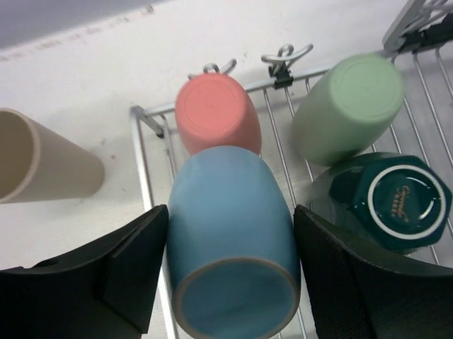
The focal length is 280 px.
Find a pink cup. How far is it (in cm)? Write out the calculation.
Position in the image: (216, 116)
Opposite edges: (175, 110), (255, 109)
Size in pixels = sqrt((255 - 175)^2 + (110 - 109)^2) = 80 px
True size: about 6.0 cm
Distance = focal length * true size / size in pixels = 280 * 6.0 / 80 = 21.0 cm
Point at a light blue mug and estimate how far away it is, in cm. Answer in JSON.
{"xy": [228, 198], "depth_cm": 13.1}
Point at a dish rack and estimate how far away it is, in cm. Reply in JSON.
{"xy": [277, 134], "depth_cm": 34.8}
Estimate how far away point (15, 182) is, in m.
0.29
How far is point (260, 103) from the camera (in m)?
0.36
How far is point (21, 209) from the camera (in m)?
0.37
